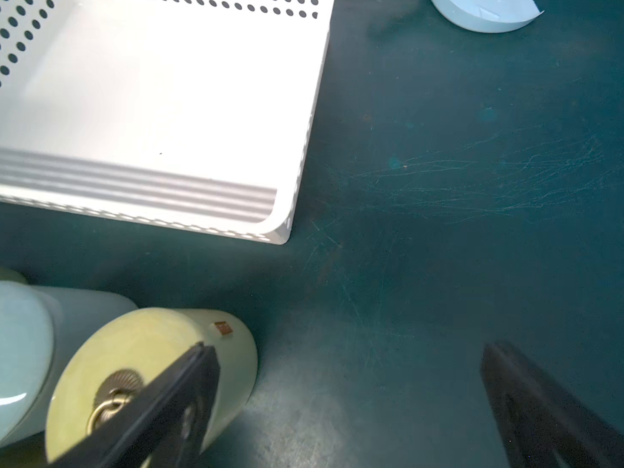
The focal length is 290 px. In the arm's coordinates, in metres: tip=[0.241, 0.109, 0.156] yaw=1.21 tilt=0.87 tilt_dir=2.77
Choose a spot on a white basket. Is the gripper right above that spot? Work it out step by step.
White basket: at (127, 96)
Where the gripper would land: (342, 348)
Offset right in the image ≈ -0.235 m
Offset up in the image ≈ 0.227 m
Image right, in the arm's axes = (cos(yaw), sin(yaw)) = (cos(1.21), sin(1.21)) = (0.353, 0.936)
Image up, in the arm's axes = (-sin(yaw), cos(yaw)) = (-0.936, 0.353)
Move = offset right * image right + offset up * image up = -0.235 * (0.353, 0.936) + 0.227 * (-0.936, 0.353) = (-0.295, -0.140) m
New position = tip + move = (0.241, 0.109) + (-0.295, -0.140) = (-0.054, -0.031) m
Distance to move = sqrt((-0.295)^2 + (-0.140)^2) = 0.327 m
Lined up (within 0.02 m)? 0.327 >= 0.02, so no
